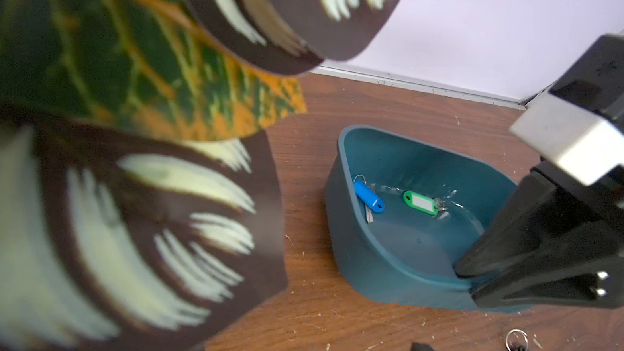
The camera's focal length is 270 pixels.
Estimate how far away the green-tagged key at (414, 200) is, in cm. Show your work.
True span ≈ 5.2 cm
Edge pixels: (402, 195), (438, 209)
Span in the image = √((438 - 402)² + (209 - 195)²) = 39 px
Depth = focal length × true span / span in the image = 270 × 5.2 / 39 = 36.0 cm
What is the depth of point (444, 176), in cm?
33.5
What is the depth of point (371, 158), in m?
0.30
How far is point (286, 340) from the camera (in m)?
0.22
